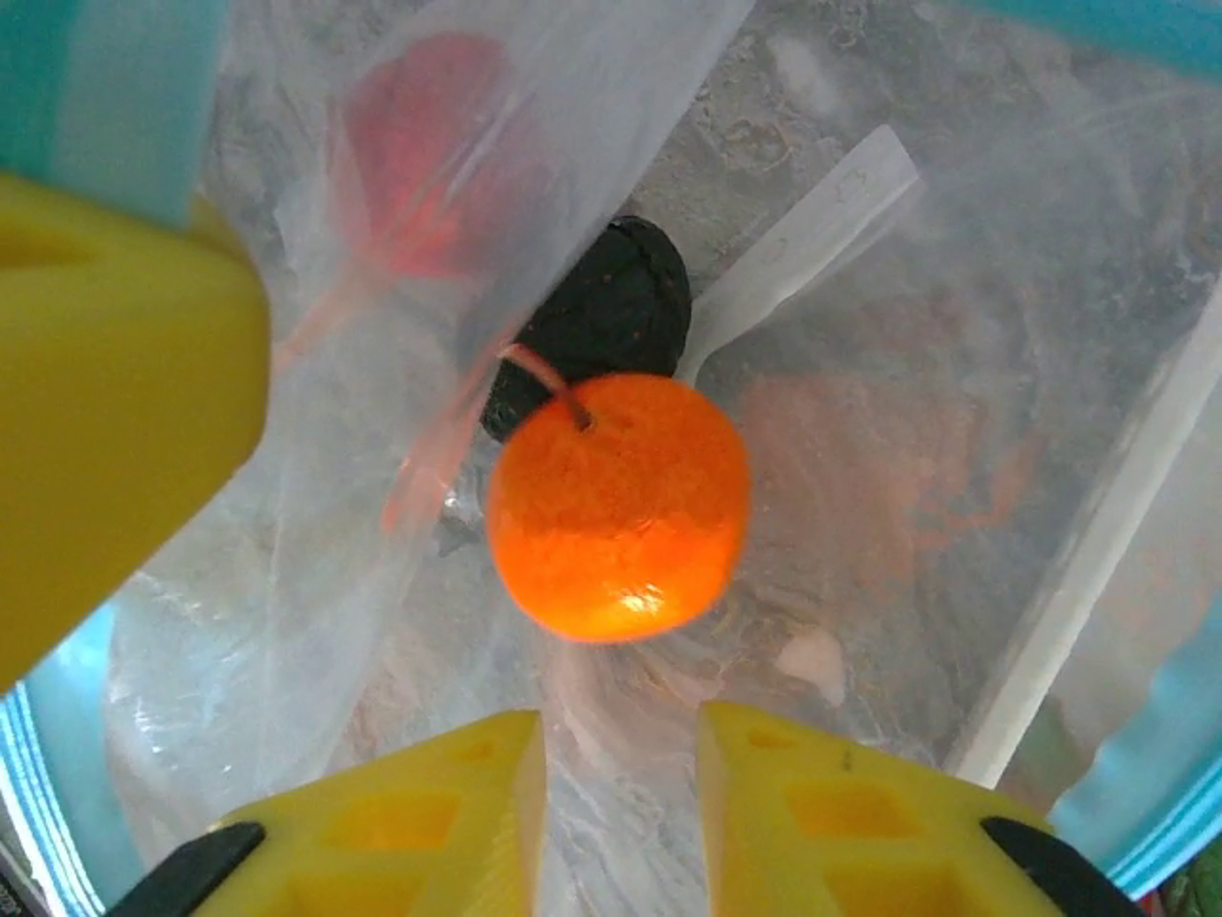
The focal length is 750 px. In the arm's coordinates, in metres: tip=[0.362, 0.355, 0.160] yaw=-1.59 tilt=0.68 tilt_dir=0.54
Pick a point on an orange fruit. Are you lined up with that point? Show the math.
Orange fruit: pixel (613, 509)
Where the gripper would land, going straight down: (804, 628)
Error right in the picture ≈ -0.024 m
Error up in the picture ≈ 0.033 m
Picture right, in the arm's axes = (cos(yaw), sin(yaw)) = (cos(-1.59), sin(-1.59)) = (-0.019, -1.000)
Picture up, in the arm's axes = (-sin(yaw), cos(yaw)) = (1.000, -0.019)
Move = error right × picture right + error up × picture up = -0.024 × (-0.019, -1.000) + 0.033 × (1.000, -0.019) = (0.033, 0.023) m
New position = tip + move = (0.362, 0.355) + (0.033, 0.023) = (0.395, 0.378) m
Distance to move = √(0.033² + 0.023²) = 0.040 m
Lined up (within 0.02 m)? 0.040 ≥ 0.02, so no
